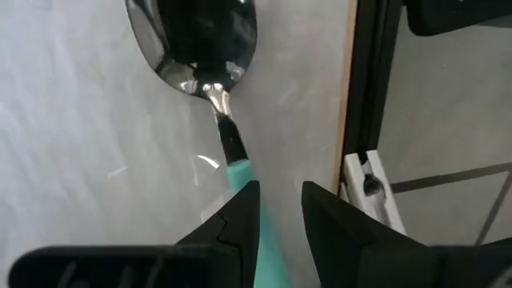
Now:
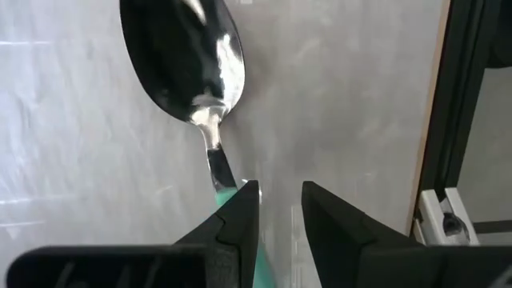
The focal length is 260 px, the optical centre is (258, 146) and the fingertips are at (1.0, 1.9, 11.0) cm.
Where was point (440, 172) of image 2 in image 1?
[362, 135]
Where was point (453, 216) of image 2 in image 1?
[373, 177]
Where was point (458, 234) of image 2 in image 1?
[377, 193]
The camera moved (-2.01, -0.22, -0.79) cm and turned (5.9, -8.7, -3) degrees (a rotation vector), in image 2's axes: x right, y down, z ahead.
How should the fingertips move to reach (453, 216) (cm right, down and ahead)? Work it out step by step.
Match in image 1: (373, 177)
Lens distortion: small
With the camera's turn undone = (373, 177) rotated by (-5.9, 8.7, 3) degrees = (424, 216)
Parallax in x = 424 - 453 = -29 px
Pixels from centre = 424 - 258 = 166 px
Depth = (focal length · move right - pixels from centre · move ahead) / parallax = (260 · (-2.01) - 166 · (-0.79)) / (-29) = (-522.6 - (-131.14)) / (-29) = -391.46 / (-29) = 13.5 cm
Right of the camera ≈ 10.3 cm
Down from the camera ≈ 3.7 cm
From the fingertips = (right, down, depth) - fingertips = (10.3, 3.7, 13.5) - (1.0, 1.9, 11.0) = (9.3, 1.8, 2.5) cm
Would closing now pinch that exact spot? no
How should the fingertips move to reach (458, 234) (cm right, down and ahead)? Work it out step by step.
Match in image 1: (377, 193)
Lens distortion: small
With the camera's turn undone = (377, 193) rotated by (-5.9, 8.7, 3) degrees = (429, 235)
Parallax in x = 429 - 458 = -29 px
Pixels from centre = 429 - 258 = 171 px
Depth = (focal length · move right - pixels from centre · move ahead) / parallax = (260 · (-2.01) - 171 · (-0.79)) / (-29) = (-522.6 - (-135.09)) / (-29) = -387.51 / (-29) = 13.4 cm
Right of the camera ≈ 10.5 cm
Down from the camera ≈ 4.6 cm
From the fingertips = (right, down, depth) - fingertips = (10.5, 4.6, 13.4) - (1.0, 1.9, 11.0) = (9.5, 2.7, 2.4) cm
Would closing now pinch that exact spot? no
